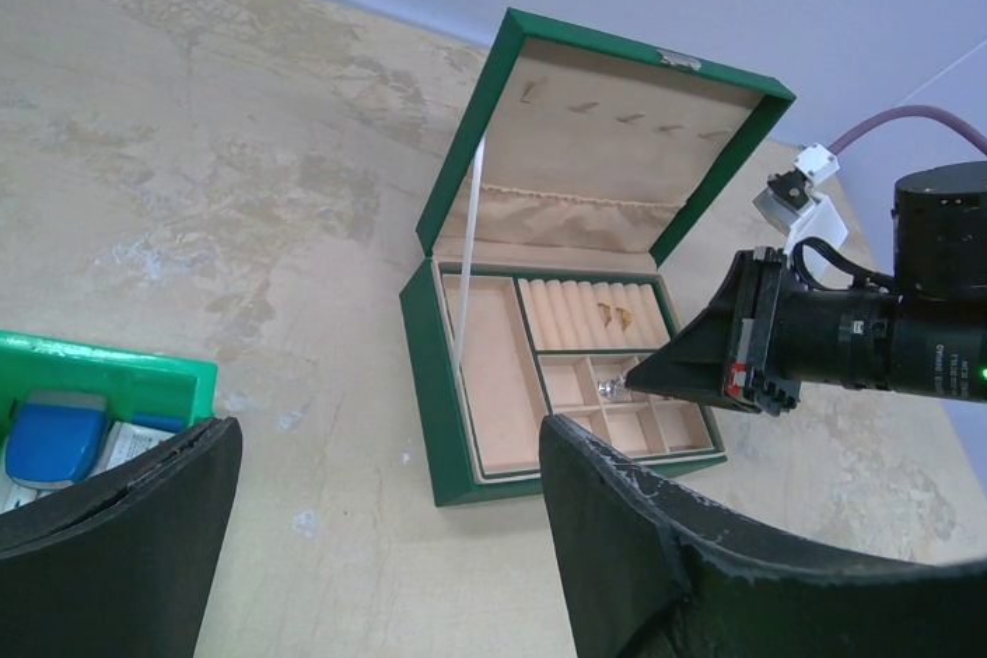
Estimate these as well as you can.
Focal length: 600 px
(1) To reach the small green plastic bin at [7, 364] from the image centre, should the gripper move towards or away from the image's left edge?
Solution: towards
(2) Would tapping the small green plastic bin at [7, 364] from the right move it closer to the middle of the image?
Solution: no
